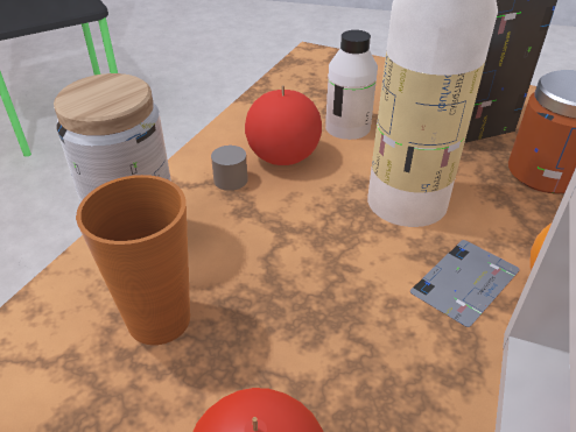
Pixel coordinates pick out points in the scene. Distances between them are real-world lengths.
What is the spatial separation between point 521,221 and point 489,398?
20.0 cm

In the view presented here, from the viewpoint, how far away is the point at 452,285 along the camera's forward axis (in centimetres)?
45.6

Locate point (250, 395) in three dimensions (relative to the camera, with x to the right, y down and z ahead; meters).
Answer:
(-0.021, 0.099, 0.301)

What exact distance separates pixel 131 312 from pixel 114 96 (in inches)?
6.23

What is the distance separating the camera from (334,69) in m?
0.585

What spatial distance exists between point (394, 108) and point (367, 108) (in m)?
0.161

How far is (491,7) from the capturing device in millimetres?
399

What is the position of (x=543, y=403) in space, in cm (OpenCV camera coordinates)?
(16.5, 12.1, 35.8)

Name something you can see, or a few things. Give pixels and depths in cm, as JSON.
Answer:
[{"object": "cup", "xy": [144, 263], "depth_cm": 34.2}, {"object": "cylinder", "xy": [229, 168], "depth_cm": 53.6}, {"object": "card", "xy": [464, 282], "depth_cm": 45.9}, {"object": "bottle", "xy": [351, 87], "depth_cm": 58.4}]

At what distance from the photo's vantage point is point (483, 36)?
40.5 centimetres

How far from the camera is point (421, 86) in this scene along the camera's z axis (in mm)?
424

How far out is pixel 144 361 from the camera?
39.8 cm

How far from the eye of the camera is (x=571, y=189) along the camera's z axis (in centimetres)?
31.8

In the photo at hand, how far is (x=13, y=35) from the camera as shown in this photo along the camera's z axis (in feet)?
5.747

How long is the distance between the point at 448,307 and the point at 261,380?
160 millimetres
